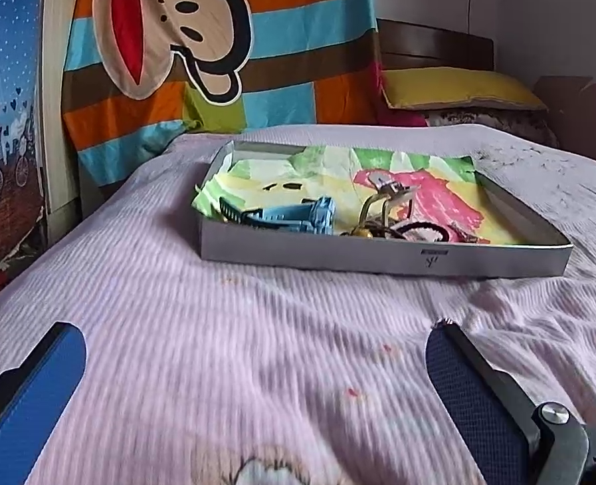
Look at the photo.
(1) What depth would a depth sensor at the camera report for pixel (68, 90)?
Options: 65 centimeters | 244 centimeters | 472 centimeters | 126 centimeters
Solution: 126 centimeters
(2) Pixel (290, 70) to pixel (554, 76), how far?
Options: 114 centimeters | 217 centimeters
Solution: 114 centimeters
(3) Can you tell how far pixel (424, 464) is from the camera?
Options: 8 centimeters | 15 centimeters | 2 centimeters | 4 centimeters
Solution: 15 centimeters
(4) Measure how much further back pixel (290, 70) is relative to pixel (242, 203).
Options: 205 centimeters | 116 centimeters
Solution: 116 centimeters
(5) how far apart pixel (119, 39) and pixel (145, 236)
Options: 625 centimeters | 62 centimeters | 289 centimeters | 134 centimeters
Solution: 134 centimeters
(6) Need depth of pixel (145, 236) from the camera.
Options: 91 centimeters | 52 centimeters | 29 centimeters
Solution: 29 centimeters
